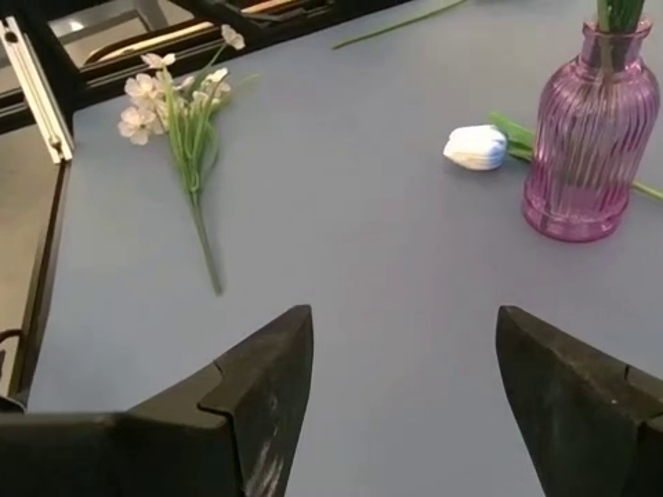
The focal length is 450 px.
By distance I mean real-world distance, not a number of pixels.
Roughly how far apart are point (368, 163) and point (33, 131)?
1.377ft

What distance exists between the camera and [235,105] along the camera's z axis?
0.472 metres

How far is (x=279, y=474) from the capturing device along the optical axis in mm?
80

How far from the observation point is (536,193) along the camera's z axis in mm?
274

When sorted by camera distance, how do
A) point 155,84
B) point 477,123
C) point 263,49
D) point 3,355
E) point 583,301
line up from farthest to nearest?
1. point 263,49
2. point 155,84
3. point 477,123
4. point 3,355
5. point 583,301

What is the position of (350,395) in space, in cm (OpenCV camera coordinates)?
(1.1, 8.0, 24.4)

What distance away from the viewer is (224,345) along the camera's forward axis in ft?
0.928

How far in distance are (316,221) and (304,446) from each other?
0.161m

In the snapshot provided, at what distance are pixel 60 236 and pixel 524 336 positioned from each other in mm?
407

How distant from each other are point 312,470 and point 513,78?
37.3cm

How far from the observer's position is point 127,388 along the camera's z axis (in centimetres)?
27.8

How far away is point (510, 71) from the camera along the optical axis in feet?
1.358

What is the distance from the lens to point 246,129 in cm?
43.8

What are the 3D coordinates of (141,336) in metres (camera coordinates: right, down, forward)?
(-0.123, 0.057, 0.302)

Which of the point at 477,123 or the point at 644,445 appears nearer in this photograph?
the point at 644,445

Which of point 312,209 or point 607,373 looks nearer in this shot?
point 607,373

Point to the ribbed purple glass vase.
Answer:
(590, 131)

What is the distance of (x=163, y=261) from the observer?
34.4cm
